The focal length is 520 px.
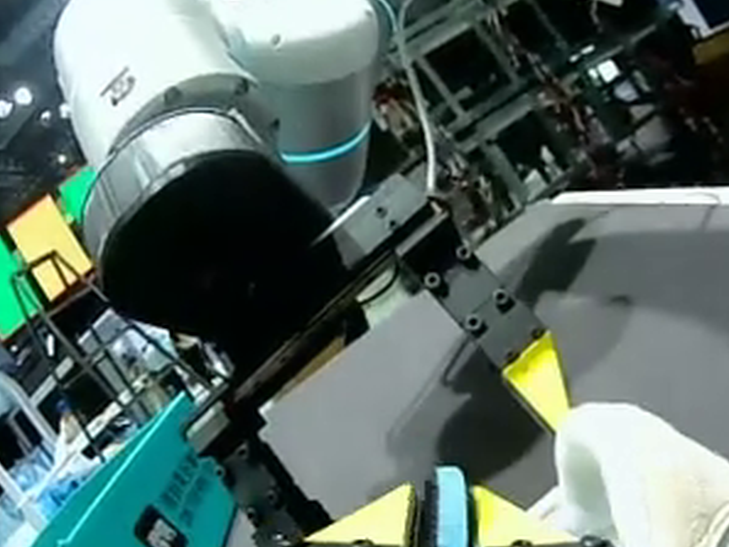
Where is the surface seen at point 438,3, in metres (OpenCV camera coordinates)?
(0.287, -1.245, 2.151)

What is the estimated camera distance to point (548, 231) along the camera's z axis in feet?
2.34

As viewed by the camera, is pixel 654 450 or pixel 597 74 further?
pixel 597 74

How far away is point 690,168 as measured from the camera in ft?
8.21

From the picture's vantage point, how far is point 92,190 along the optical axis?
14.6 centimetres

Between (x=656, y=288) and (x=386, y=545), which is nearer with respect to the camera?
(x=386, y=545)

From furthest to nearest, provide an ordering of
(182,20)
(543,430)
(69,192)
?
(69,192), (543,430), (182,20)

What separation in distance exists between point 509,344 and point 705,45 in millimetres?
4041

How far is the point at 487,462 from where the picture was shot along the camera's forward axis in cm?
32.5

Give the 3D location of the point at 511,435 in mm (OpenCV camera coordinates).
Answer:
(98, 110, 331)

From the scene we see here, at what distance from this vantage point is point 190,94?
212 mm

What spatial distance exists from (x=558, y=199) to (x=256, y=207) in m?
0.81

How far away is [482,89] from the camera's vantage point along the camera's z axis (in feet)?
7.57

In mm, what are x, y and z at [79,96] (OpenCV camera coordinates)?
(-153, -91, 232)

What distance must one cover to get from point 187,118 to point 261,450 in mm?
122

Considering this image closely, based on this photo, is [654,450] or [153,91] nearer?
[654,450]

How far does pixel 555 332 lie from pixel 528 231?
39.9 cm

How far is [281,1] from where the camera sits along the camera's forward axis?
30.6 cm

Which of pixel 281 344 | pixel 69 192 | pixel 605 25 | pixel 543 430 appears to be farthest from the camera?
pixel 69 192

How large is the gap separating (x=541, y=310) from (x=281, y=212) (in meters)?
0.38

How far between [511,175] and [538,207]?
5.132ft

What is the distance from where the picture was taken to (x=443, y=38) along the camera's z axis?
2.16 m

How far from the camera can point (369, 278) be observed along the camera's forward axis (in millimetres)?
183
